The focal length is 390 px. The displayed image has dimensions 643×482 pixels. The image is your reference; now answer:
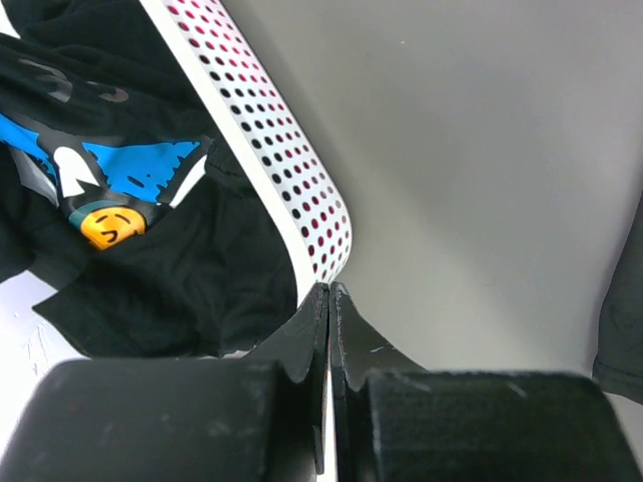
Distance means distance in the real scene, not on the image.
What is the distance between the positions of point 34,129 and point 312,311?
0.16m

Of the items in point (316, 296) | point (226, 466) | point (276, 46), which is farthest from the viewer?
point (276, 46)

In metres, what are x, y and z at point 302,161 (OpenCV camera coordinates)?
(-0.016, -0.053, 0.256)

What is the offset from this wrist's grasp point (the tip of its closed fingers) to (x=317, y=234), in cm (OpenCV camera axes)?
(-0.6, -2.4, 9.1)

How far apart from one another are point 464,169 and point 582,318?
0.353 feet

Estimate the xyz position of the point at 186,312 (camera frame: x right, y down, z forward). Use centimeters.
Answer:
(-10.0, 5.1, 27.9)

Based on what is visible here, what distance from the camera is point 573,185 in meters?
0.20

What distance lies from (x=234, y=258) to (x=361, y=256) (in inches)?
3.73

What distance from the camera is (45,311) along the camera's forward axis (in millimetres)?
216

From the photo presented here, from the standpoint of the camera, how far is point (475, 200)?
0.758ft

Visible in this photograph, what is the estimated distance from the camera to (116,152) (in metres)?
0.20

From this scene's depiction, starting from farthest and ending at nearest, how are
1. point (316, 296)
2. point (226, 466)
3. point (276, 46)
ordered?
1. point (276, 46)
2. point (316, 296)
3. point (226, 466)

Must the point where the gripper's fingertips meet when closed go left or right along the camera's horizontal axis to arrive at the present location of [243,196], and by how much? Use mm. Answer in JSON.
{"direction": "left", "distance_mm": 49}

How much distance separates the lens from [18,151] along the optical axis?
0.711 ft

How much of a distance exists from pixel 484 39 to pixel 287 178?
0.13 metres

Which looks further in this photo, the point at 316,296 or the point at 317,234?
the point at 317,234

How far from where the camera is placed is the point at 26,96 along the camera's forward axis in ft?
0.56

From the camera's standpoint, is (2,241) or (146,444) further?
(2,241)

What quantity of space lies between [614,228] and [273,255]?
0.18 meters

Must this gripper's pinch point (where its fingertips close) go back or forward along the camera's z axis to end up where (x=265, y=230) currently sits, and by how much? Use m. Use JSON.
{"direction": "forward", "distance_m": 0.084}

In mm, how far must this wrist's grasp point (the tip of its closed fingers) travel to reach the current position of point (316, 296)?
24

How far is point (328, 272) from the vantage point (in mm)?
257

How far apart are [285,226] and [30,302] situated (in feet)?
0.84

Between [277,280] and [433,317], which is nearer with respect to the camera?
[277,280]

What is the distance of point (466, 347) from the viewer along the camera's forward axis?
272 mm

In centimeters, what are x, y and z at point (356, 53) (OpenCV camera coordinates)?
(1.8, -11.6, 24.2)

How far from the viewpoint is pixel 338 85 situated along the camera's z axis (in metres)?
0.26
